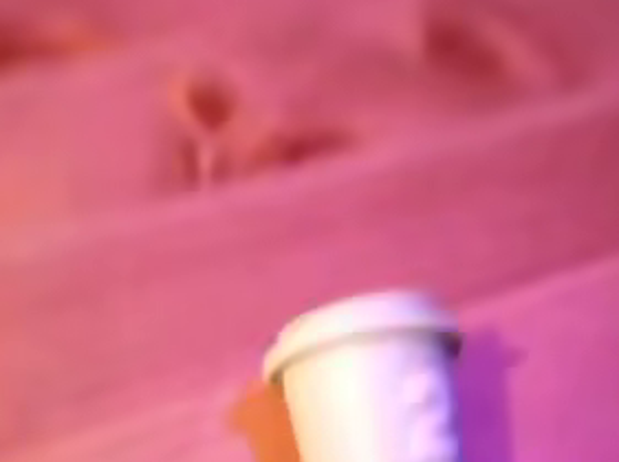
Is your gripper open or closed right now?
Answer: Can't tell; no gripper is visible.
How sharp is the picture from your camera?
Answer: Blurry and low in detail.
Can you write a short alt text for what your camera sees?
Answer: A white lidded cup stands out against a blurry wooden-looking surface under pink light.
In this picture, how far from the camera is the point @ (51, 207), in metres? Round it. Answer in a sentence.
Answer: From where the picture was taken, the point @ (51, 207) is about 0.21 m away.
